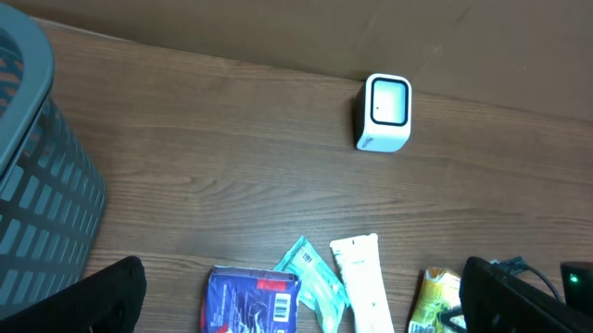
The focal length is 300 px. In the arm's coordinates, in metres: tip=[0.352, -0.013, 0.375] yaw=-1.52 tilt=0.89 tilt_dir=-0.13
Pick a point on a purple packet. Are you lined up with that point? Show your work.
Purple packet: at (250, 304)
Going straight down, the gripper lands at: (240, 291)
Offset right in the image ≈ 0.014 m
Offset up in the image ≈ -0.016 m
Image right, in the arm's axes = (cos(yaw), sin(yaw)) = (cos(-1.52), sin(-1.52)) = (0.051, -0.999)
Image up, in the arm's axes = (-sin(yaw), cos(yaw)) = (0.999, 0.051)
Move = offset right · image right + offset up · image up = 0.014 · (0.051, -0.999) + (-0.016) · (0.999, 0.051) = (-0.015, -0.015) m
New position = tip + move = (0.352, -0.013) + (-0.015, -0.015) = (0.337, -0.028) m
Distance to move = √((-0.015)² + (-0.015)²) = 0.021 m
Lined up (within 0.02 m)? 0.021 ≥ 0.02, so no
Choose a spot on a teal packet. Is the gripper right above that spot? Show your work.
Teal packet: at (321, 295)
Going straight down, the gripper lands at: (240, 291)
Offset right in the image ≈ 0.118 m
Offset up in the image ≈ -0.004 m
Image right, in the arm's axes = (cos(yaw), sin(yaw)) = (cos(-1.52), sin(-1.52)) = (0.051, -0.999)
Image up, in the arm's axes = (-sin(yaw), cos(yaw)) = (0.999, 0.051)
Move = offset right · image right + offset up · image up = 0.118 · (0.051, -0.999) + (-0.004) · (0.999, 0.051) = (0.002, -0.118) m
New position = tip + move = (0.352, -0.013) + (0.002, -0.118) = (0.354, -0.131) m
Distance to move = √(0.002² + (-0.118)²) = 0.118 m
Lined up (within 0.02 m)? 0.118 ≥ 0.02, so no
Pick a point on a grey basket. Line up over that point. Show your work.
Grey basket: at (52, 183)
Going straight down, the gripper lands at: (240, 291)
Offset right in the image ≈ -0.188 m
Offset up in the image ≈ 0.088 m
Image right, in the arm's axes = (cos(yaw), sin(yaw)) = (cos(-1.52), sin(-1.52)) = (0.051, -0.999)
Image up, in the arm's axes = (-sin(yaw), cos(yaw)) = (0.999, 0.051)
Move = offset right · image right + offset up · image up = -0.188 · (0.051, -0.999) + 0.088 · (0.999, 0.051) = (0.078, 0.192) m
New position = tip + move = (0.352, -0.013) + (0.078, 0.192) = (0.430, 0.179) m
Distance to move = √(0.078² + 0.192²) = 0.207 m
Already lined up (within 0.02 m)? 0.207 ≥ 0.02, so no
